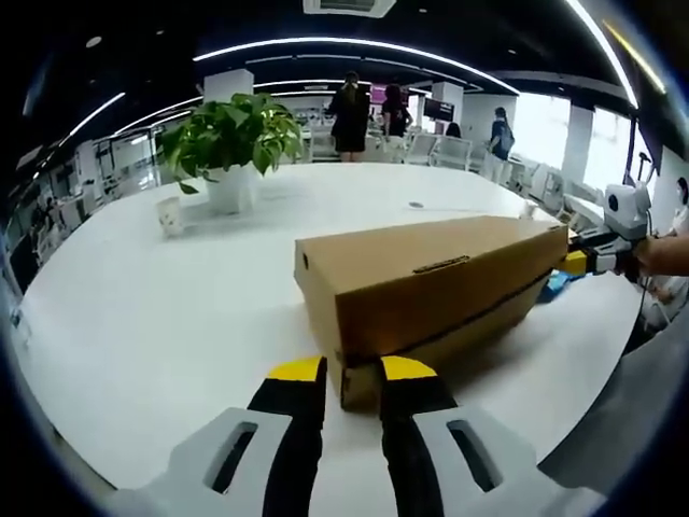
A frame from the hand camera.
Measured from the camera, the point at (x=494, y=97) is four hundred sixteen centimetres away.
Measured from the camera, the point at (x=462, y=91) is four hundred eighty-four centimetres away.
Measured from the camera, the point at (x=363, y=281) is ten centimetres away.
